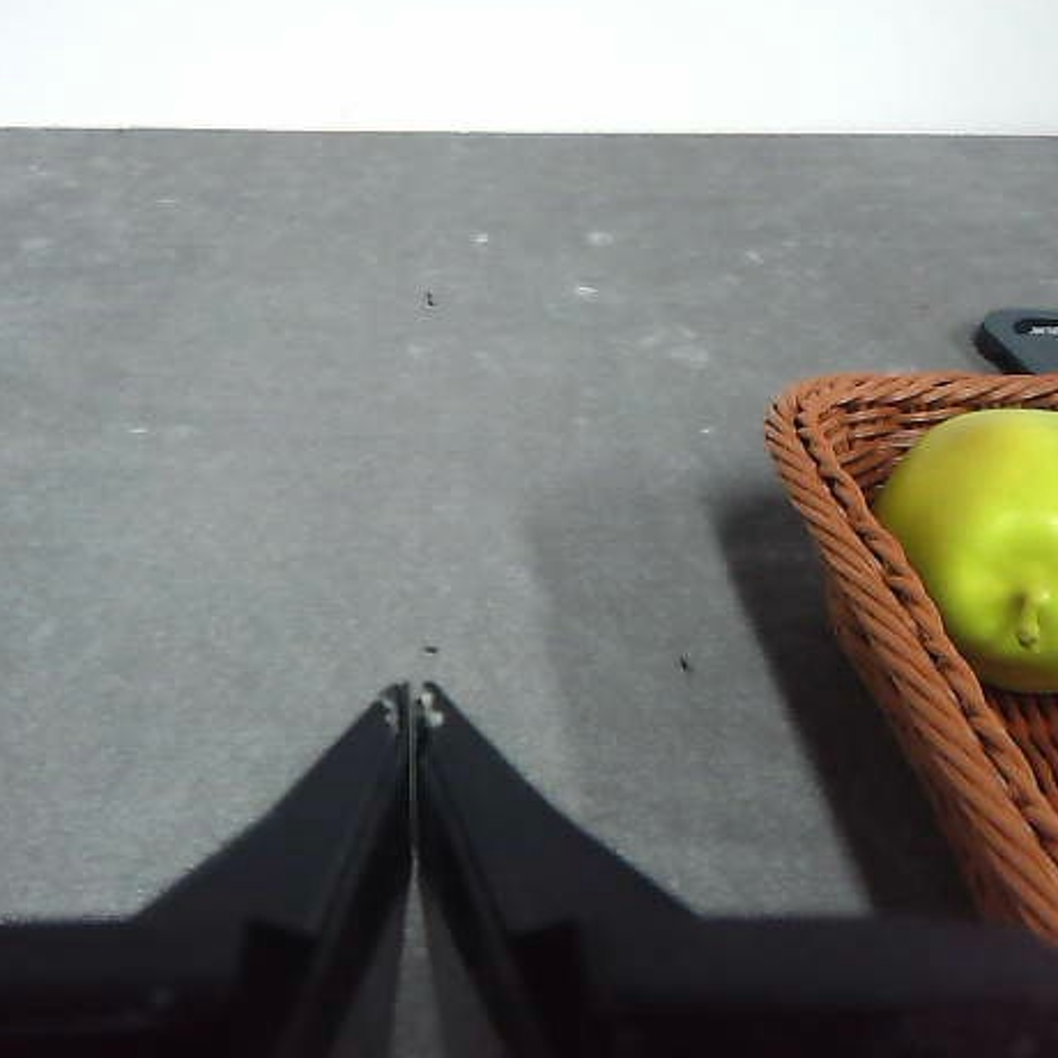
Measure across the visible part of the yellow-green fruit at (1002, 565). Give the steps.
Real size ≈ 7.0 cm
Edge pixels: (1002, 408), (1002, 688)
Size in pixels = 688 − 408 = 280 px
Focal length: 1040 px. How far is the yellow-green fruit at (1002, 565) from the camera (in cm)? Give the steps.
Depth = focal length × real size ÷ size in pixels = 1040 × 7.0 ÷ 280 = 26.0 cm
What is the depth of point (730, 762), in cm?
27.3
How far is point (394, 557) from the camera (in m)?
0.34
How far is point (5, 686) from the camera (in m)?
0.29
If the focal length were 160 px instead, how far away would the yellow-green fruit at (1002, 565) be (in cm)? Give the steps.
Depth = focal length × real size ÷ size in pixels = 160 × 7.0 ÷ 280 = 4.0 cm
